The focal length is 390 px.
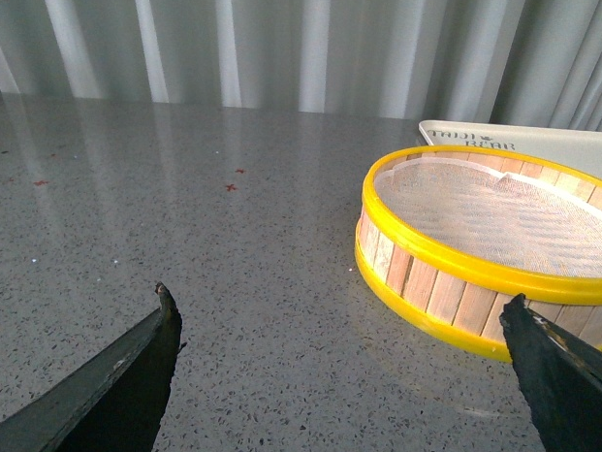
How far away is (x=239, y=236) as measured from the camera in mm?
354

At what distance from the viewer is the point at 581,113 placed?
2.282 ft

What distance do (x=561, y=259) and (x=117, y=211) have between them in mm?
394

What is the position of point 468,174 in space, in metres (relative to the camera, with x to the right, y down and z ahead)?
(0.171, -0.053, 0.394)

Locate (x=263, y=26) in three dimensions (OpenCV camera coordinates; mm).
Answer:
(-65, -343, 671)

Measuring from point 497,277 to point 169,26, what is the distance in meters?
0.676

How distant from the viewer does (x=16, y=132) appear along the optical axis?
0.579m

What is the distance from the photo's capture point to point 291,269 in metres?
0.314

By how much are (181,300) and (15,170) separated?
1.104 ft

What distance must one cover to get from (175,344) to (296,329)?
0.555 feet

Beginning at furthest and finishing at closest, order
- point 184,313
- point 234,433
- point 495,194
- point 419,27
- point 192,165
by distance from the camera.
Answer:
point 419,27 → point 192,165 → point 495,194 → point 184,313 → point 234,433

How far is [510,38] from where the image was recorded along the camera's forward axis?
2.074 ft

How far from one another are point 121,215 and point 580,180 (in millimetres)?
429

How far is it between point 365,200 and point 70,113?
2.033ft

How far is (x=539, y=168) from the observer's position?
1.208ft

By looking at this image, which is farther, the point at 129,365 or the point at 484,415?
the point at 484,415

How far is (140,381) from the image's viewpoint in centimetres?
7.7

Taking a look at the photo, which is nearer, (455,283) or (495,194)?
(455,283)

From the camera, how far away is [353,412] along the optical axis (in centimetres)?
20.6

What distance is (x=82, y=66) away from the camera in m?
0.709

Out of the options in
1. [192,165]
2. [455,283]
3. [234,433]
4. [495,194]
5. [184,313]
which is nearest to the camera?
[234,433]

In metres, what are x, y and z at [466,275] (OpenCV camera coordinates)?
(0.097, 0.029, 0.224)

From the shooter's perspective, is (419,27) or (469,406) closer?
(469,406)
